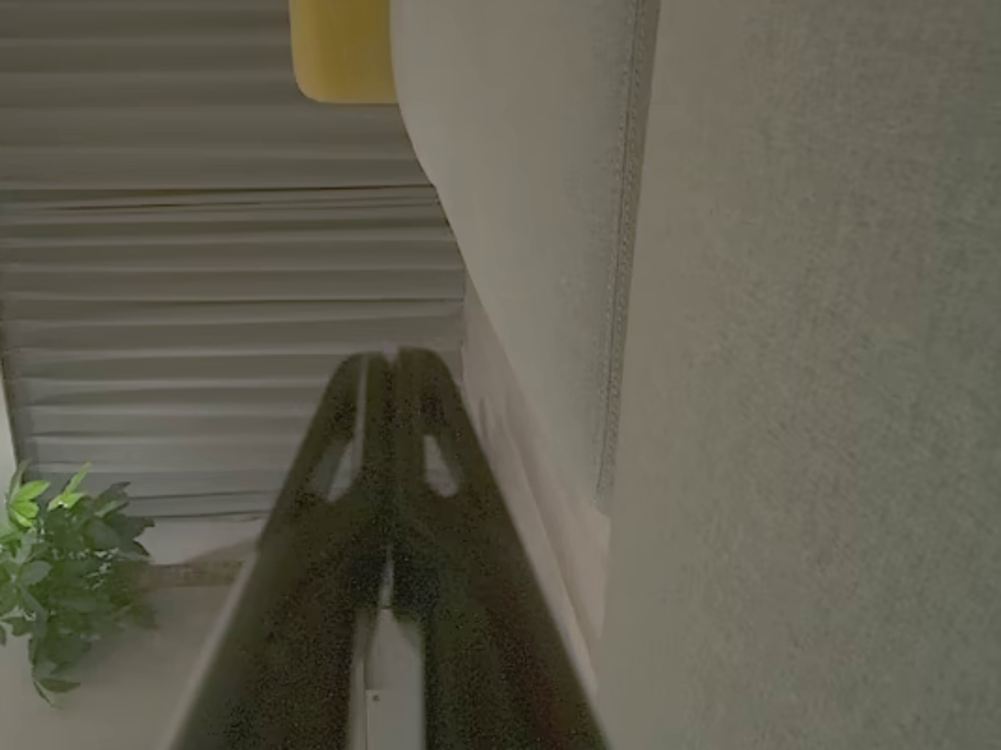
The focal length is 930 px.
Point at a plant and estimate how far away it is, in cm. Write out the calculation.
Location: (59, 557)
Opposite edges: (7, 500), (112, 632)
Apparent span = √((112 − 7)² + (632 − 500)²) = 169 px
True span ≈ 62.8 cm
Distance from the camera = focal length × true span / apparent span = 930 × 62.8 / 169 = 345.6 cm
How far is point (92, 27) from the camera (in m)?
3.475
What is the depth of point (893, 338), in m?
0.198
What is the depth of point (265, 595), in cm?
7.2
